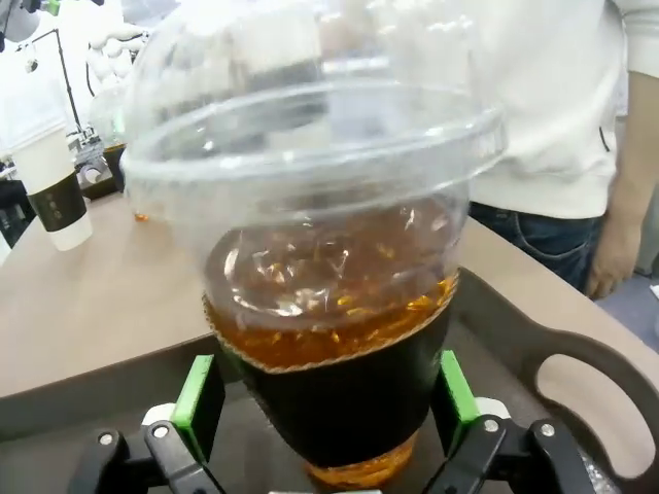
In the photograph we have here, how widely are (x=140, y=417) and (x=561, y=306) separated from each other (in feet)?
0.93

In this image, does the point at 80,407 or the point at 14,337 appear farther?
the point at 14,337

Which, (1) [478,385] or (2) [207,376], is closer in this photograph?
(2) [207,376]

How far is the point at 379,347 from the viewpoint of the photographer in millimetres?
81

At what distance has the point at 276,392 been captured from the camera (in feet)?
0.29

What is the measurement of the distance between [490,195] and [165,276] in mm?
358

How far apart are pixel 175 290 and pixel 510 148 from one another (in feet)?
1.17

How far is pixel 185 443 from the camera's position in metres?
0.09

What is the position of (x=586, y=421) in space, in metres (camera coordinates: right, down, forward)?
(0.132, 0.084, 0.146)

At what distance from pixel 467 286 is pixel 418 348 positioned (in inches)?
5.98

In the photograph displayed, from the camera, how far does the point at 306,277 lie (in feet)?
0.26

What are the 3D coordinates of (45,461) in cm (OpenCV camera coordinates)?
(-17.9, 12.9, 15.8)

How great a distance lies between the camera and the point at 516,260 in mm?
272

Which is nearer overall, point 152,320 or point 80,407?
point 80,407

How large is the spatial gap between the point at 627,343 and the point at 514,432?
170 mm

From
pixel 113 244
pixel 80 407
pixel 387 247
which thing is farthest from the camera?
pixel 113 244

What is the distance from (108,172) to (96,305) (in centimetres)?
52.4

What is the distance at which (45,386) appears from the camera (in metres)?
0.18

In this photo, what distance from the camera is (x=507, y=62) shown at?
0.31 m

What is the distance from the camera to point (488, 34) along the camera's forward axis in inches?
11.71

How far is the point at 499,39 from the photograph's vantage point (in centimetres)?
29.4

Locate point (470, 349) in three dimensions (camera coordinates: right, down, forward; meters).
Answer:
(0.083, 0.055, 0.207)

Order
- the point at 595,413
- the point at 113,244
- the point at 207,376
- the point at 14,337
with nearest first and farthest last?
the point at 207,376 → the point at 595,413 → the point at 14,337 → the point at 113,244
